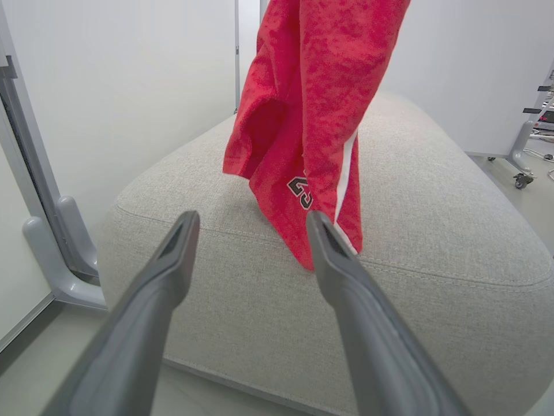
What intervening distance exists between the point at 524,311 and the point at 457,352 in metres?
0.067

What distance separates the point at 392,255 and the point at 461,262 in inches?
2.44

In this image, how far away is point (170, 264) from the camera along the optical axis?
3.08 inches

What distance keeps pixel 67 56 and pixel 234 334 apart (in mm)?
575

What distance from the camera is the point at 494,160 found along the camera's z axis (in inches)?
55.31

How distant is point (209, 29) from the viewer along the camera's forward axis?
1.024 metres

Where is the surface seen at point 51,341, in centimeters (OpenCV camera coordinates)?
(-44.7, 26.6, 52.6)

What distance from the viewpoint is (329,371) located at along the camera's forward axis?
313 millimetres

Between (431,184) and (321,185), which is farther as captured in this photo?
(431,184)

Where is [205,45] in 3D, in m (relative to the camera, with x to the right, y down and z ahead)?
(-0.266, -0.602, 1.006)

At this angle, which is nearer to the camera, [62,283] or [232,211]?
[232,211]

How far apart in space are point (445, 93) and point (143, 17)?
117.6 cm

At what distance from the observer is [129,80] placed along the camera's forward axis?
25.96 inches

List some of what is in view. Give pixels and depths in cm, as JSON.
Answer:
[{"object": "red garment", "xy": [313, 115], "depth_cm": 17.5}]

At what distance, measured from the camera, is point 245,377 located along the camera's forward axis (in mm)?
364

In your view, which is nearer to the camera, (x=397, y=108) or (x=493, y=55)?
(x=397, y=108)

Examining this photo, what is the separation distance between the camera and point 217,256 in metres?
0.301

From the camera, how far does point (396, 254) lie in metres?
0.275
